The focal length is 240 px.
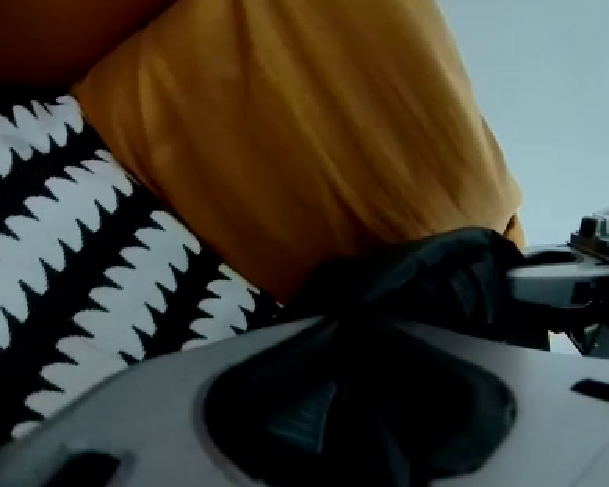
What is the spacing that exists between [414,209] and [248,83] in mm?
173

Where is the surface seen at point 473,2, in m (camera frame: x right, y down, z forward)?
(0.574, -0.860, 0.436)

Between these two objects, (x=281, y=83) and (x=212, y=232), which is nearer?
(x=281, y=83)

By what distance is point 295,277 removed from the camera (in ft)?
0.692

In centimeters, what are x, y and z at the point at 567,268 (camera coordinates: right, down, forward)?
(19.5, 3.0, 11.5)

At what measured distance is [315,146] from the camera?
0.161 meters

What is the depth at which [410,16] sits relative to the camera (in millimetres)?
126

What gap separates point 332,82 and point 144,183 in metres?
0.157

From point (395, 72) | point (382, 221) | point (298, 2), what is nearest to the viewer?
point (298, 2)

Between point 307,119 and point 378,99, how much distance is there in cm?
5.9

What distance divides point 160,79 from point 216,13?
63 mm

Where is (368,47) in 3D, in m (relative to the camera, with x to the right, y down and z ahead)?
(0.043, -0.147, 0.136)

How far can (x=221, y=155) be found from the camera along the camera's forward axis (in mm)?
159

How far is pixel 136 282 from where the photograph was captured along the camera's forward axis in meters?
0.142

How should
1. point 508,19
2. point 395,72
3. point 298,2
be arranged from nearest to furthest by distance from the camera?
point 298,2, point 395,72, point 508,19

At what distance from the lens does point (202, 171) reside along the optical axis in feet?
0.532

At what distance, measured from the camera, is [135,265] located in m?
0.144

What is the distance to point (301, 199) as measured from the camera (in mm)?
178

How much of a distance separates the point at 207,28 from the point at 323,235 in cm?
18.1

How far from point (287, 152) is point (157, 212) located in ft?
0.333

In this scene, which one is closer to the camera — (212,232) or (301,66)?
(301,66)

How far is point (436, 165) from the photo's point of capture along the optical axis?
7.15 inches

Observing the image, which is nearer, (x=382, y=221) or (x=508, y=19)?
(x=382, y=221)
